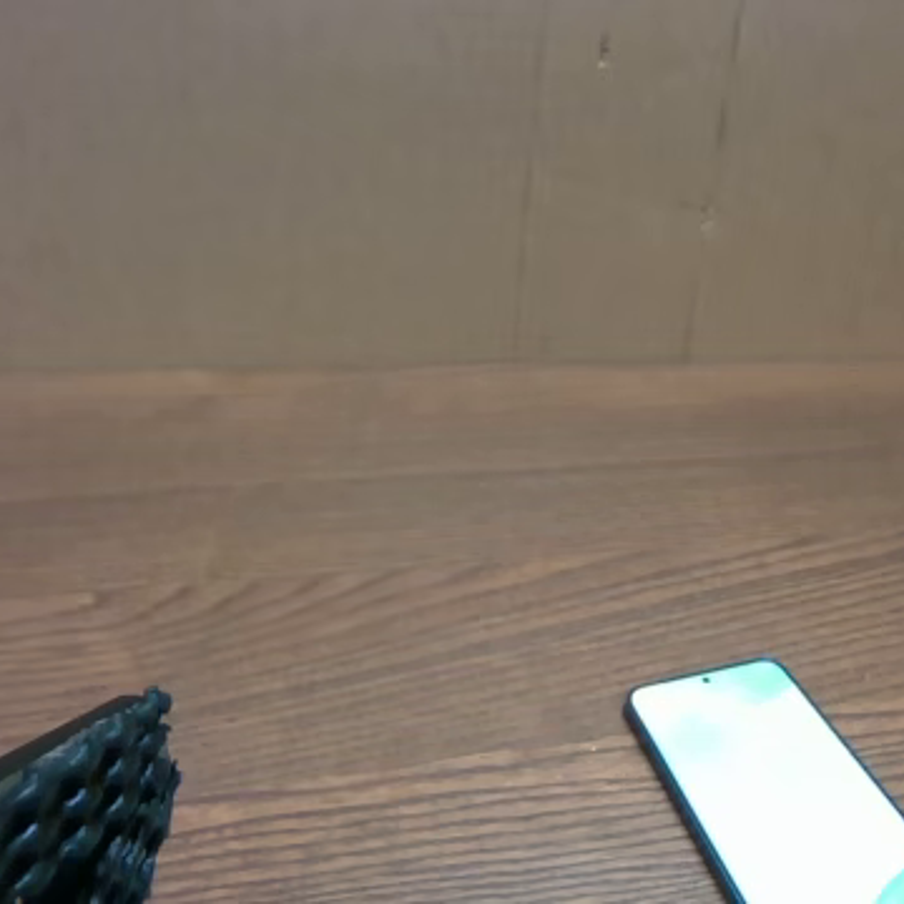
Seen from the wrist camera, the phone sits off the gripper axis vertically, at 176 millimetres down.
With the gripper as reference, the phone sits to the right.
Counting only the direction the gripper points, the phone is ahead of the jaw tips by 131 millimetres.
